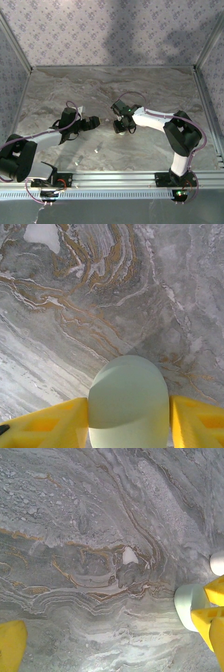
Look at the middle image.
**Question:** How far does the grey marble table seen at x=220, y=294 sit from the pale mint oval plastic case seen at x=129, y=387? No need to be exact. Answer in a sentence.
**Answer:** The actual distance between the pale mint oval plastic case seen at x=129, y=387 and the grey marble table seen at x=220, y=294 is close to 7cm.

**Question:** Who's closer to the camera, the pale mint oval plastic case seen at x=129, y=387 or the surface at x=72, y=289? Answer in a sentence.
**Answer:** In the depth comparison of the pale mint oval plastic case seen at x=129, y=387 and the surface at x=72, y=289, the closer one is the pale mint oval plastic case seen at x=129, y=387.

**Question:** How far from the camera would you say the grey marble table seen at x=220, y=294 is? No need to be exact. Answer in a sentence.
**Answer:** The estimated depth of the grey marble table seen at x=220, y=294 from the camera is 9cm.

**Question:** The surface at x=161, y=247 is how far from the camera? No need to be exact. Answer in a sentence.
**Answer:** In camera coordinates, the surface at x=161, y=247 has a depth of 9cm.

